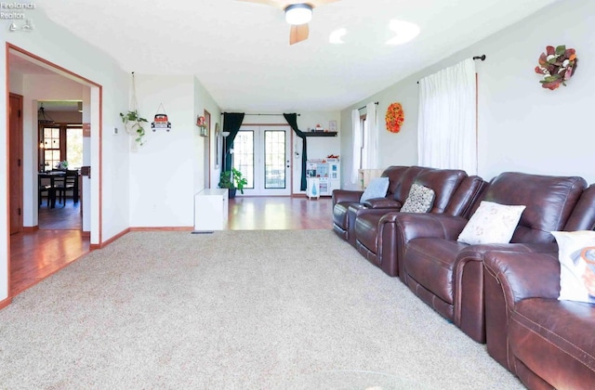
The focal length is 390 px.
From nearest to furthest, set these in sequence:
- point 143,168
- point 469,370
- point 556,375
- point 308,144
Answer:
point 556,375
point 469,370
point 143,168
point 308,144

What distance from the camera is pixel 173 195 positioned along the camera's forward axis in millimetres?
5777

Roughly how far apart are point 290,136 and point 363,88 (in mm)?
4330

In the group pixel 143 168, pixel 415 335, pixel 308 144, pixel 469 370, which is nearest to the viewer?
pixel 469 370

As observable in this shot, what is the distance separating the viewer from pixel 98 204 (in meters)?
4.67

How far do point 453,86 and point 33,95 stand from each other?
5.93 m

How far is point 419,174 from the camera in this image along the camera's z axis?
4.50 meters

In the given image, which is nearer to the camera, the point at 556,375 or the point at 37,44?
the point at 556,375

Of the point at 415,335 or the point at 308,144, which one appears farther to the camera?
the point at 308,144

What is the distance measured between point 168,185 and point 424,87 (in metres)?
3.88

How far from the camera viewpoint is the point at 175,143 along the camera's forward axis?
5707mm

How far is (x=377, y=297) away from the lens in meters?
3.01

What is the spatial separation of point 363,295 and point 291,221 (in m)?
3.74

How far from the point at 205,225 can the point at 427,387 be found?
4.75 metres

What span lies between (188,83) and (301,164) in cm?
564

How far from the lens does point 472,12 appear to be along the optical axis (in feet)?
10.8

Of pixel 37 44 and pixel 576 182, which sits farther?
pixel 37 44

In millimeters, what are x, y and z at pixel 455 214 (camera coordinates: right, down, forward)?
(1438, 182, 3518)

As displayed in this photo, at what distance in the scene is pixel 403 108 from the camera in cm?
601

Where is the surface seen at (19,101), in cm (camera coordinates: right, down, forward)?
(-407, -137, 566)

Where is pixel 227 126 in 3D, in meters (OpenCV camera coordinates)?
(-1.90, -1.85, 10.45)

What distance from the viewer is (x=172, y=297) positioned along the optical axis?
298 centimetres

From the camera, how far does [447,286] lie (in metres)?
2.44
